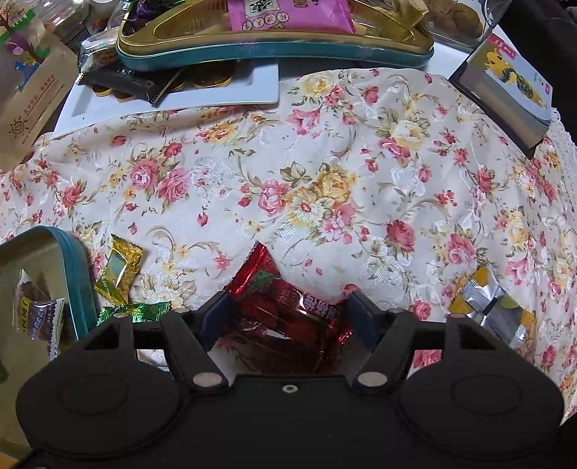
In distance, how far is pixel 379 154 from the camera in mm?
201

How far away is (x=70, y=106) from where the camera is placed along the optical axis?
203mm

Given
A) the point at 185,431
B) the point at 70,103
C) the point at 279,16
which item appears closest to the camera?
the point at 185,431

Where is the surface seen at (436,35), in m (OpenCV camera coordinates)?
(0.181, -0.245, 0.243)

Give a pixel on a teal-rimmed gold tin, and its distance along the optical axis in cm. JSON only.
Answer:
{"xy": [68, 272], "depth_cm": 15.0}

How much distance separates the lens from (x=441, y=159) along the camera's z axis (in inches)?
7.88

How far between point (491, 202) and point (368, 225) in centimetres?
12.8

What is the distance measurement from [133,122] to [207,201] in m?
0.092

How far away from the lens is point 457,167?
199mm

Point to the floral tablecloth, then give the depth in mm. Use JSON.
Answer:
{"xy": [326, 182], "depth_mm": 198}

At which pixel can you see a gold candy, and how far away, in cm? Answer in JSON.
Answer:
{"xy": [119, 272], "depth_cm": 16.7}

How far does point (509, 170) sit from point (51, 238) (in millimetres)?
425

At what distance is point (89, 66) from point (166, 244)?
0.685ft

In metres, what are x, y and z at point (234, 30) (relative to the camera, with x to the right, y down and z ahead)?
(-0.047, -0.172, 0.188)

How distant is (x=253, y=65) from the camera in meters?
0.207

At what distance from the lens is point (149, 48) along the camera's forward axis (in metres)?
0.160

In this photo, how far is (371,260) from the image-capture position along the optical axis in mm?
181

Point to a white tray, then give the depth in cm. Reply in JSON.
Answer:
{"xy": [213, 96], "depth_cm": 19.9}

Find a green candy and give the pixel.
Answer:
[134,311]

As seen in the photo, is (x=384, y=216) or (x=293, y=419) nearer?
(x=293, y=419)

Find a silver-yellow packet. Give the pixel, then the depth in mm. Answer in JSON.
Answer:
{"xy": [487, 306], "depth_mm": 165}

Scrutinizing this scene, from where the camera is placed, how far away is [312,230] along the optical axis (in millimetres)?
191
